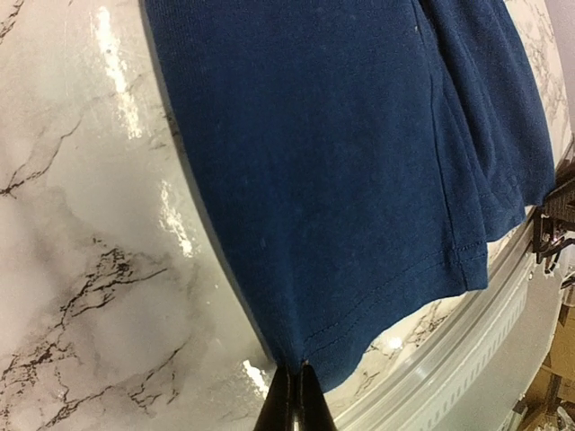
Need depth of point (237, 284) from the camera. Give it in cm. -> 9.4
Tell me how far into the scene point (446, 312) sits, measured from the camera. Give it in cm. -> 16.5
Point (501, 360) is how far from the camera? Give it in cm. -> 26.7
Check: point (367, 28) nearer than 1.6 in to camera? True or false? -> false
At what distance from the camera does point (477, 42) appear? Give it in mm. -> 139
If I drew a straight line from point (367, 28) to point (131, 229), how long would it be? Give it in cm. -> 11.0
